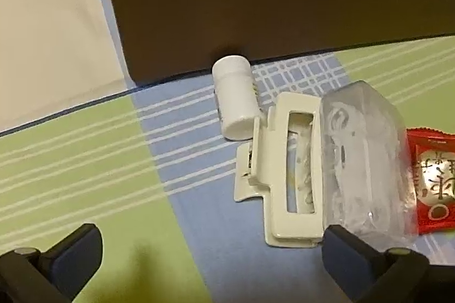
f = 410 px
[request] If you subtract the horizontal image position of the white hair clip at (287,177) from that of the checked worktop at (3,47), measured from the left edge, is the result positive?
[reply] no
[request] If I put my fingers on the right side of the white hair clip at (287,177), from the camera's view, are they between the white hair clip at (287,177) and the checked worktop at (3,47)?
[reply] no
